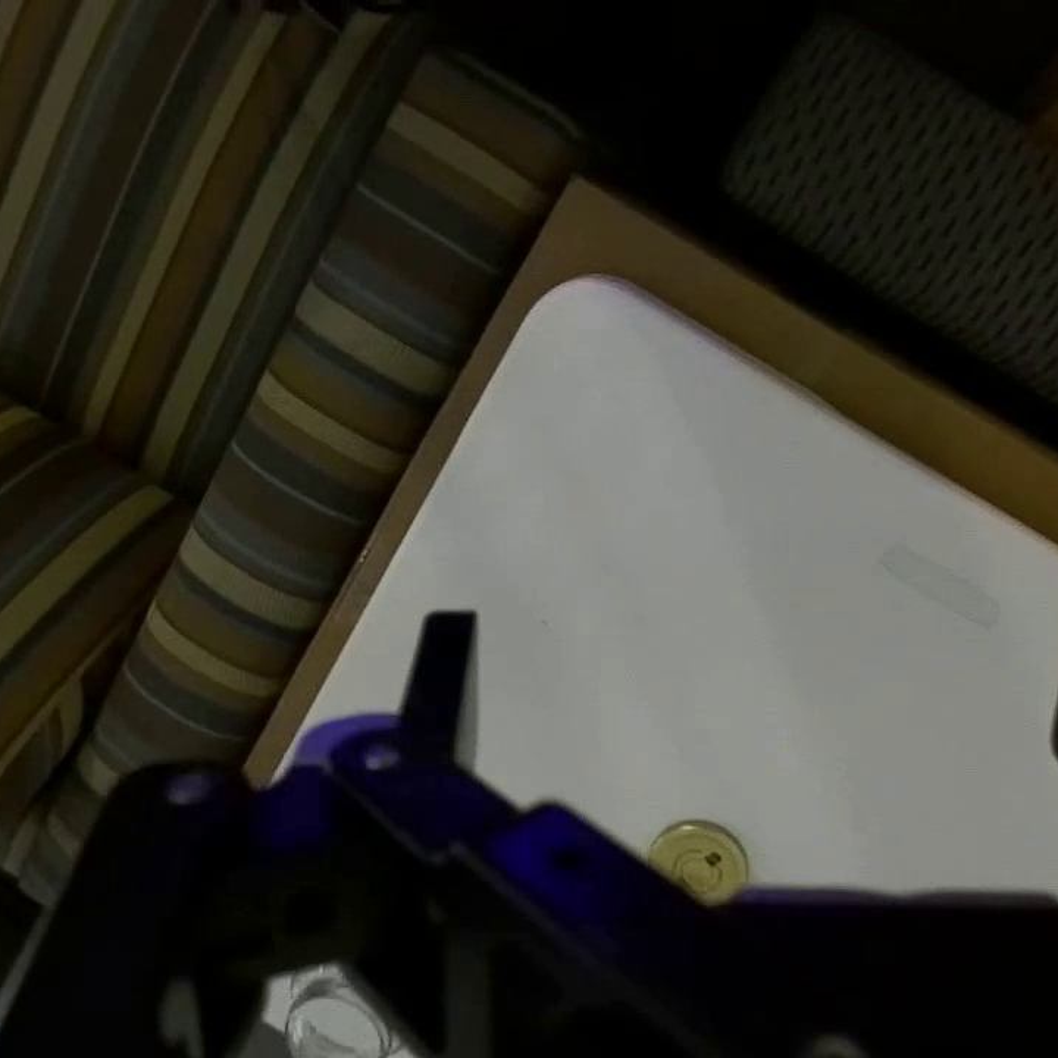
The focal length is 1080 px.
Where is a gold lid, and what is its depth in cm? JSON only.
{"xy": [698, 854], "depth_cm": 71.8}
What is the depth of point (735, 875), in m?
0.72
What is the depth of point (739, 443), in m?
0.65
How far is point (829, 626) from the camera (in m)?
0.67
